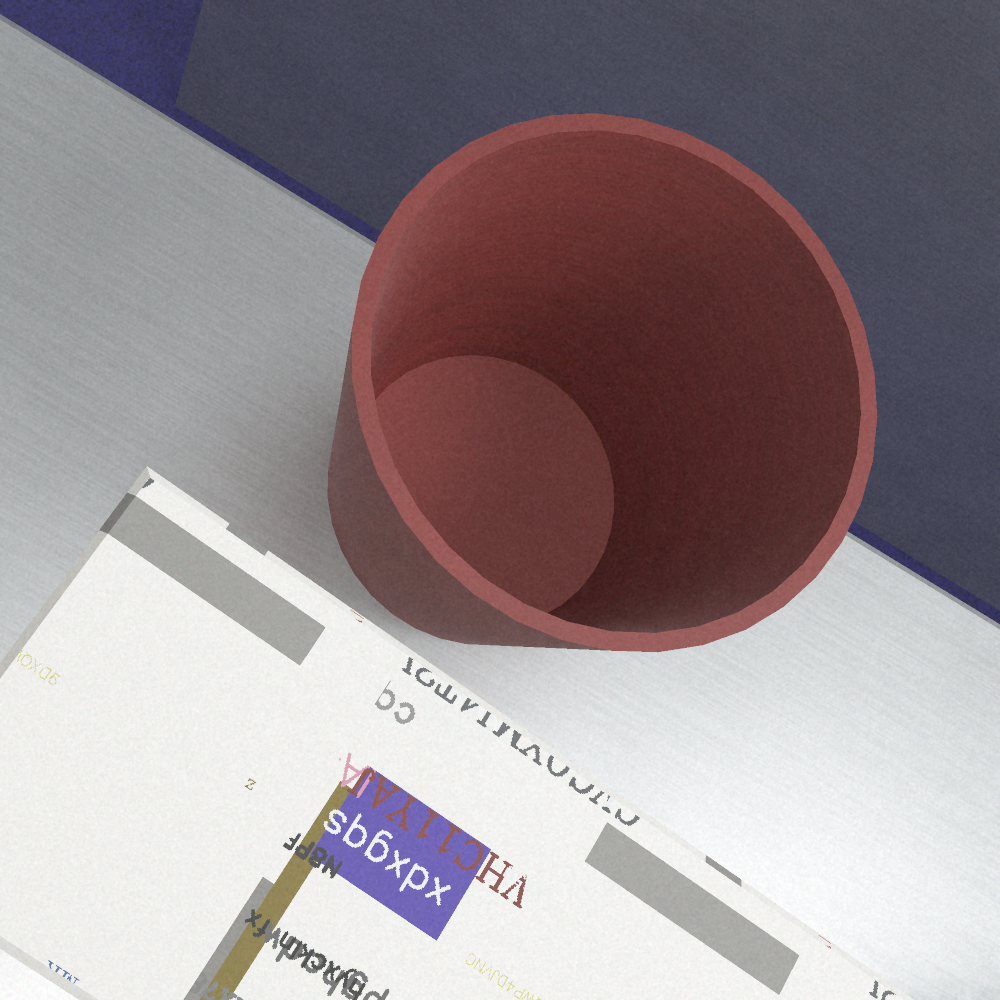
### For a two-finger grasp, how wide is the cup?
Looks like 8.9cm.

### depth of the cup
It's about 35.2cm away.

